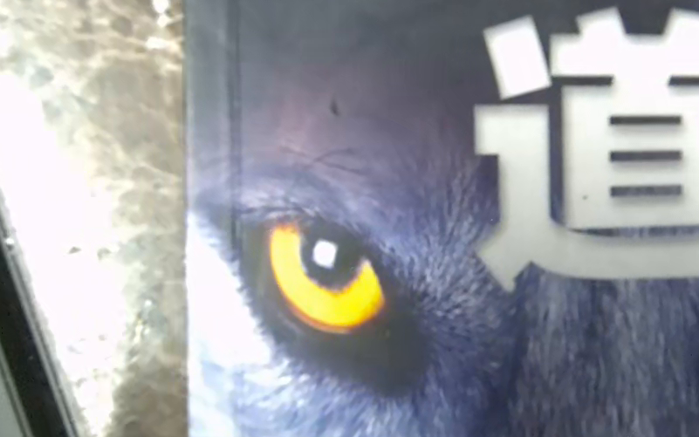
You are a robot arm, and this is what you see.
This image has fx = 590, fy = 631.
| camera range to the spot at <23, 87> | 11 cm |
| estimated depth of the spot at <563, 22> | 10 cm |
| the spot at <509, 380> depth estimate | 10 cm |
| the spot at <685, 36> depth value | 10 cm |
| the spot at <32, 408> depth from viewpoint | 11 cm |
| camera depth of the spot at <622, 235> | 10 cm |
